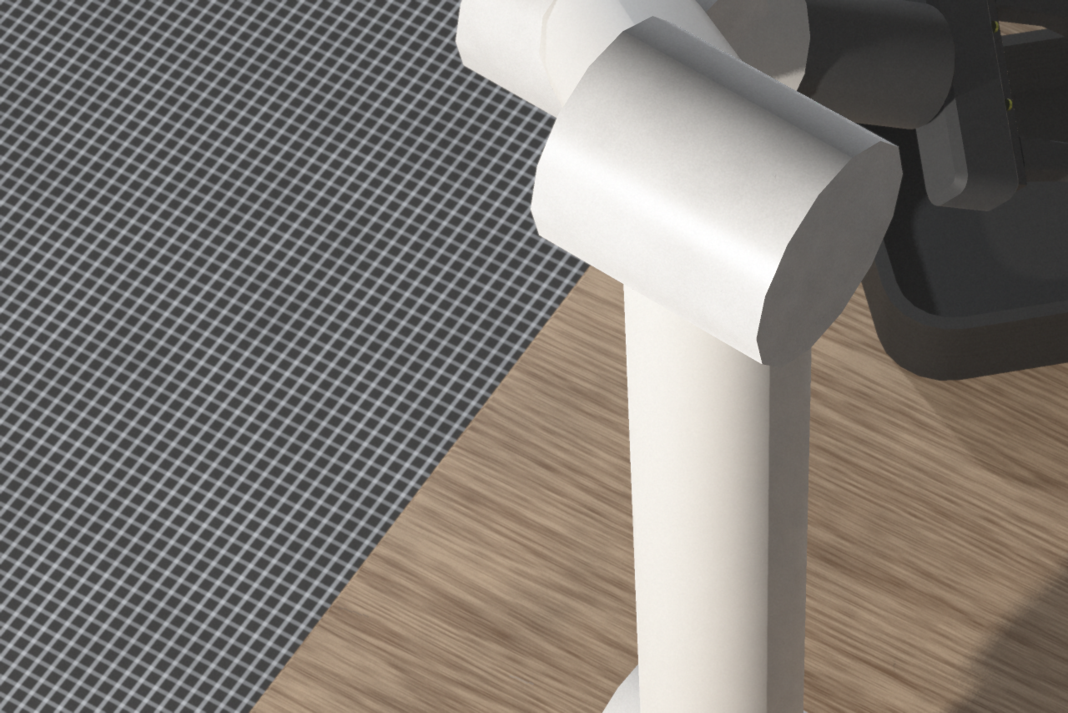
Operator: Need to know the nearer one: pixel 1055,96 or pixel 889,78. Use a full sentence.
Robot: Of pixel 889,78 and pixel 1055,96, the one nearer the lens is pixel 889,78.
Operator: I'm wondering how far pixel 1042,306 is from pixel 963,290. Answer in metres. Use a full sentence.
Robot: The distance of pixel 963,290 from pixel 1042,306 is about 0.06 meters.
Operator: At what distance from the camera does pixel 463,538 appear, in metres? Use a full sentence.
Robot: Pixel 463,538 has a depth from the camera of 1.96 meters.
Operator: Less than 1 meter between the lens and pixel 807,643? (yes/no)
Robot: no
Operator: Looking at this photo, what's the depth of pixel 1042,306, in metres? Use a full sentence.
Robot: The range from the camera to pixel 1042,306 is 1.99 meters.
